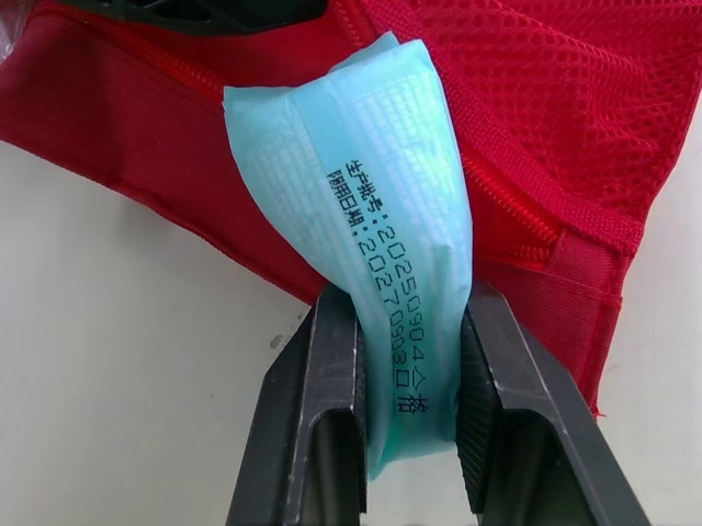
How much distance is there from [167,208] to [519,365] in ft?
0.291

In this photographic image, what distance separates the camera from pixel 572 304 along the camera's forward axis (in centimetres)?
9.5

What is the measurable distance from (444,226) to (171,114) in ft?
0.248

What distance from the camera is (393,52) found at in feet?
0.267

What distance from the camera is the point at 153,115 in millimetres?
105

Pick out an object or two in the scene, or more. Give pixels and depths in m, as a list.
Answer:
- teal packet (362, 166): 0.069 m

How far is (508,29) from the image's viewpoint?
0.105 m

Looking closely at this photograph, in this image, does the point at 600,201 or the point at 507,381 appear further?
the point at 600,201

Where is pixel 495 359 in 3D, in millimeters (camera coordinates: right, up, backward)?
(21, -14, -61)

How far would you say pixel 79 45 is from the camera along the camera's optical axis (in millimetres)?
99

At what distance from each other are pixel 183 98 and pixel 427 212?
71 mm

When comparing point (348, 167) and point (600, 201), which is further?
point (600, 201)

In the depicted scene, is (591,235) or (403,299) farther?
(591,235)

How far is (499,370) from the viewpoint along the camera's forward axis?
0.198ft

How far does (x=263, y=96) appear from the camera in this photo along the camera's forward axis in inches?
3.06

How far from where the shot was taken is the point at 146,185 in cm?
10.8

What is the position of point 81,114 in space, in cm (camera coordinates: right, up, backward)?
(-6.5, 3.6, -10.3)

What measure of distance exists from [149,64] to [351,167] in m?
0.065
